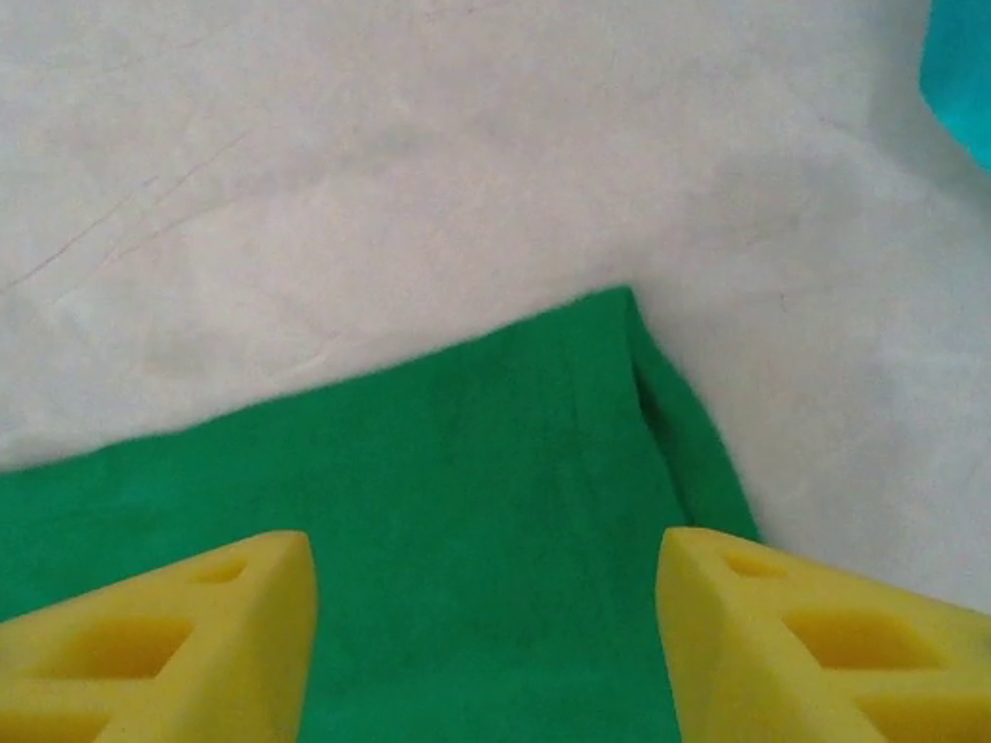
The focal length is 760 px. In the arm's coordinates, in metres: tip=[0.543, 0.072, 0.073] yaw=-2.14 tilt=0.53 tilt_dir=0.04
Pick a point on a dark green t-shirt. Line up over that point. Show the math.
Dark green t-shirt: at (444, 494)
Going straight down, the gripper lands at: (568, 462)
Error right in the picture ≈ -0.025 m
Error up in the picture ≈ -0.009 m
Picture right, in the arm's axes = (cos(yaw), sin(yaw)) = (cos(-2.14), sin(-2.14)) = (-0.539, -0.842)
Picture up, in the arm's axes = (-sin(yaw), cos(yaw)) = (0.842, -0.539)
Move = error right · picture right + error up · picture up = -0.025 · (-0.539, -0.842) + (-0.009) · (0.842, -0.539) = (0.006, 0.026) m
New position = tip + move = (0.543, 0.072) + (0.006, 0.026) = (0.549, 0.098) m
Distance to move = √(0.006² + 0.026²) = 0.027 m
Lined up before moving (within 0.02 m)? 0.027 ≥ 0.02, so no
